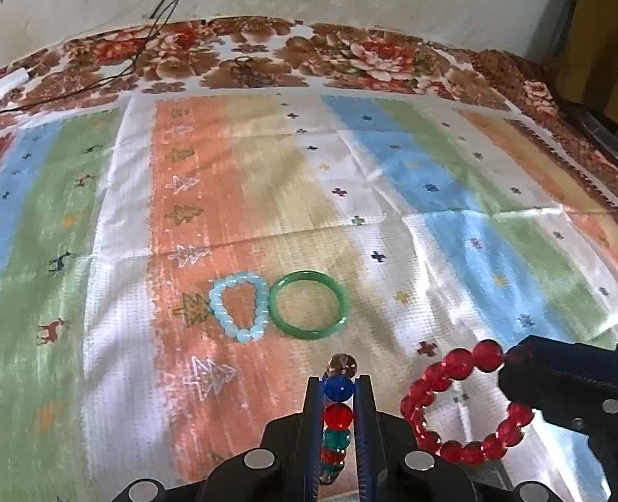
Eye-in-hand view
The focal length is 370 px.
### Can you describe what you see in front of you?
I see a striped, patterned cloth spread out, with a light blue beaded bracelet and a smooth green ring lying side by side on it. Closer to me, there is a loop of red beads and a row of multicoloured beads by my black gripper. Behind the striped cloth is a fabric with a floral pattern.

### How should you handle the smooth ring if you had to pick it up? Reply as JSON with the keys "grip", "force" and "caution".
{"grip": "pinch one side of the rim between the jaws", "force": "gentle", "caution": "it may be brittle, so avoid squeezing or dropping it, and don't catch the cloth"}

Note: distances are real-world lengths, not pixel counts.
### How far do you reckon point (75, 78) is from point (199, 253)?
Approximately 66.5 cm.

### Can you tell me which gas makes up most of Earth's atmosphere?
Nitrogen

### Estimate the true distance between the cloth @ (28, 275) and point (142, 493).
Approximately 36.0 cm.

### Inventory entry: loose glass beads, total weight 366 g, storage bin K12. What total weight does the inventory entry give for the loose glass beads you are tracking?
The entry gives a total weight of 366 g.

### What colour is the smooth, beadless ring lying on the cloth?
The smooth ring is green.

